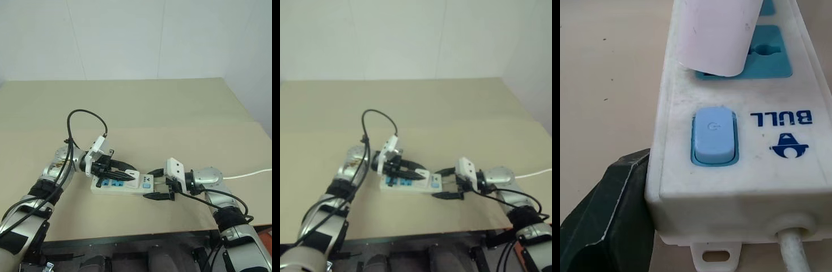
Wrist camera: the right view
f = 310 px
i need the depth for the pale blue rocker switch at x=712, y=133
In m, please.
In this image, the depth of the pale blue rocker switch at x=712, y=133 is roughly 0.081 m.
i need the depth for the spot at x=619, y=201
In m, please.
In this image, the depth of the spot at x=619, y=201 is roughly 0.067 m.
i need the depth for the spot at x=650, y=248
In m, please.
In this image, the depth of the spot at x=650, y=248 is roughly 0.081 m.
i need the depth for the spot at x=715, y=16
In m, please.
In this image, the depth of the spot at x=715, y=16 is roughly 0.084 m.
